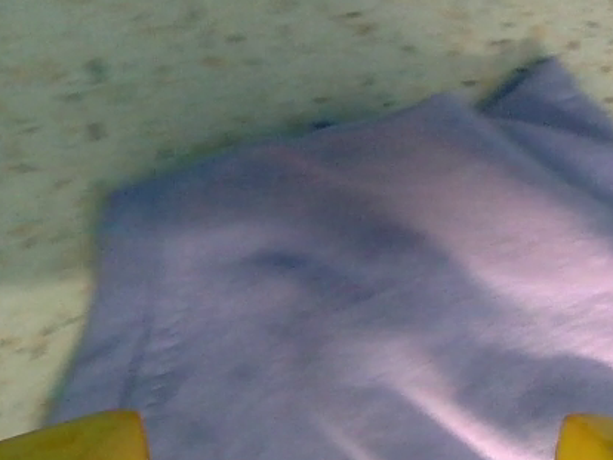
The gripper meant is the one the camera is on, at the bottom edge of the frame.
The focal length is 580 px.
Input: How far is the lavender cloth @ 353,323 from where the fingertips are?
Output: 4.5 cm
